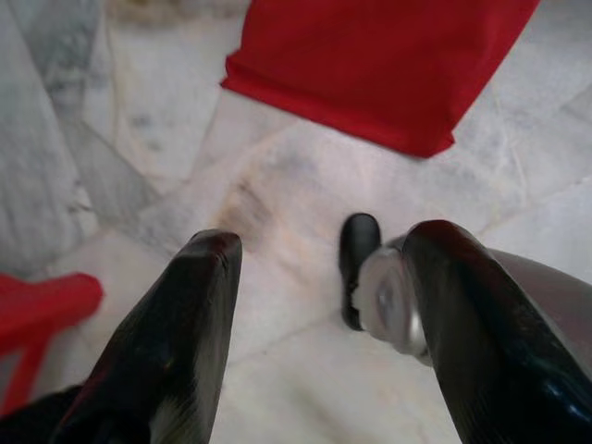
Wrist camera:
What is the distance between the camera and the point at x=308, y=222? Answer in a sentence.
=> The depth is 62.3 cm.
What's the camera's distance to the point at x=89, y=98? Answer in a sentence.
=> I'd estimate 64.2 cm.
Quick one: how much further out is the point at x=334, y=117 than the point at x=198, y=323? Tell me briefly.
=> Roughly 53.1 cm farther from the camera.
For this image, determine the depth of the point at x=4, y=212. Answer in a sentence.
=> The depth is 65.2 cm.
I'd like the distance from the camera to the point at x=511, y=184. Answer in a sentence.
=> I'd estimate 60.5 cm.
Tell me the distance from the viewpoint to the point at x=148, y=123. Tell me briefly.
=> 63.6 cm, roughly.
